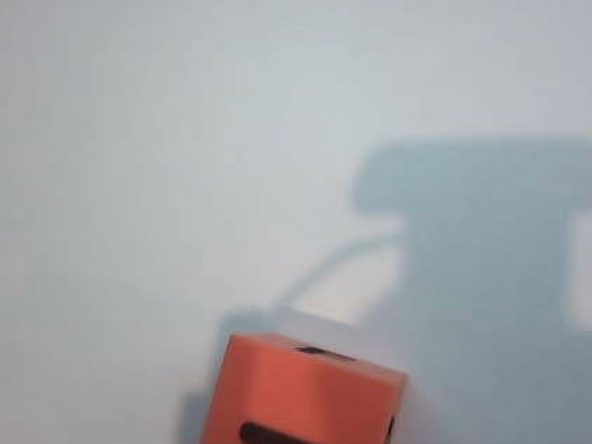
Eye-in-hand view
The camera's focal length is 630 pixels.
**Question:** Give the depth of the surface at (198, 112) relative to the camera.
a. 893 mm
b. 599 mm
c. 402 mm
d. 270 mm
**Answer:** d

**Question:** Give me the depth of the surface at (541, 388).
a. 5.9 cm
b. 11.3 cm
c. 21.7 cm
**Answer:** c

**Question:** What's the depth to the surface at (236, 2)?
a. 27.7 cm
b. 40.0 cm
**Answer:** a

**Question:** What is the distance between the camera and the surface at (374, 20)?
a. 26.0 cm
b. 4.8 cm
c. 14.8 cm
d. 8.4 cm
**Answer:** a

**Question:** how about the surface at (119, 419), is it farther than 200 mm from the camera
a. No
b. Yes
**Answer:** b

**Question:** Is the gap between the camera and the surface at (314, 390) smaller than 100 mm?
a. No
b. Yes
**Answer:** a

